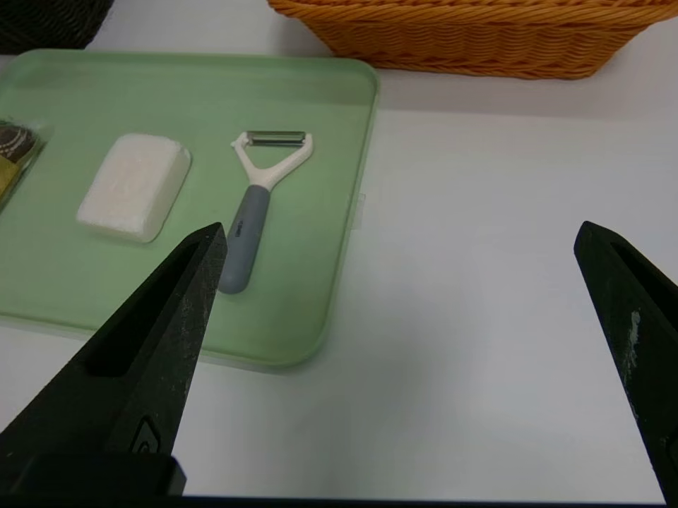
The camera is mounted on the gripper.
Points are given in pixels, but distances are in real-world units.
If I drew a straight line from the spot at (202, 198) to the spot at (655, 221), how long would it be?
Approx. 32.9 centimeters

If I drew a straight line from the spot at (349, 92) to the spot at (145, 75), how long would it be?
Approx. 20.0 centimeters

If I drew a straight line from the spot at (378, 464) to the spot at (563, 25), how long would it be?
Approx. 30.1 centimeters

Distance from camera: which is greater, the spot at (655, 221) or the spot at (658, 75)?
The spot at (658, 75)

Estimate depth: the spot at (378, 464).
Approx. 26.7 centimeters

Which of these two is further from the camera: the spot at (145, 75), the spot at (563, 25)?
The spot at (145, 75)

What's the depth of the spot at (349, 92) in this frame?
Approx. 38.7 centimeters

